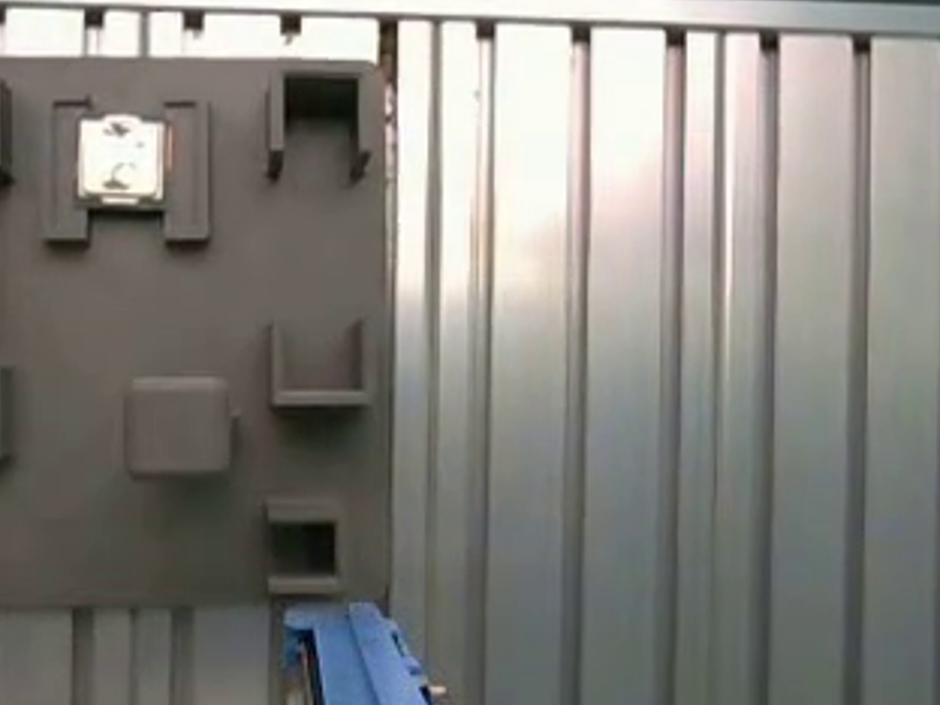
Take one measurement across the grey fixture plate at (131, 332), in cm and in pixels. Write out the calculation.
Real size ≈ 21.5 cm
Edge pixels: (126, 61), (126, 604)
Apparent size = 604 - 61 = 543 px
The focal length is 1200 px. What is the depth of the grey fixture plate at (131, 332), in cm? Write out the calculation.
Depth = focal length * real size / apparent size = 1200 * 21.5 / 543 = 47.5 cm
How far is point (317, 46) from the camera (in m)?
0.48
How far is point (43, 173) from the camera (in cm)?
46.3
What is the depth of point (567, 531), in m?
0.49
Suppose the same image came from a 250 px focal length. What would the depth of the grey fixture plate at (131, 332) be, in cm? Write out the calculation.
Depth = focal length * real size / apparent size = 250 * 21.5 / 543 = 9.9 cm
